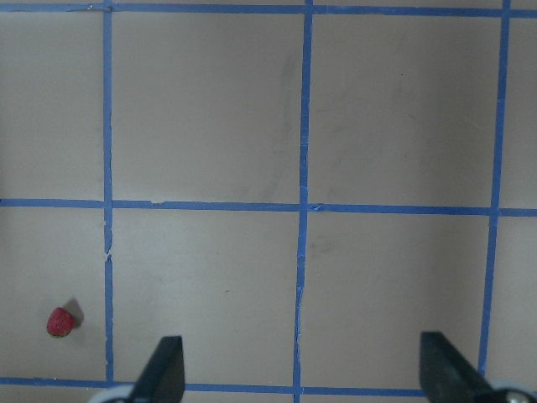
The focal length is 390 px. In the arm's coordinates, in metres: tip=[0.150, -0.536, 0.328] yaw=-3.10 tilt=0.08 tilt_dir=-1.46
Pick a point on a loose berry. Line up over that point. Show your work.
Loose berry: pixel (59, 321)
Where the gripper would land: (284, 244)
Gap right in the picture ~ -0.273 m
Gap up in the picture ~ -0.088 m
Picture right, in the arm's axes = (cos(yaw), sin(yaw)) = (cos(-3.10), sin(-3.10)) = (-0.999, -0.042)
Picture up, in the arm's axes = (-sin(yaw), cos(yaw)) = (0.042, -0.999)
Move = gap right * picture right + gap up * picture up = -0.273 * (-0.999, -0.042) + (-0.088) * (0.042, -0.999) = (0.269, 0.099) m
New position = tip + move = (0.150, -0.536) + (0.269, 0.099) = (0.419, -0.437) m
Distance to move = sqrt(0.269**2 + 0.099**2) = 0.287 m
Already lined up (within 0.02 m)? 0.287 >= 0.02, so no
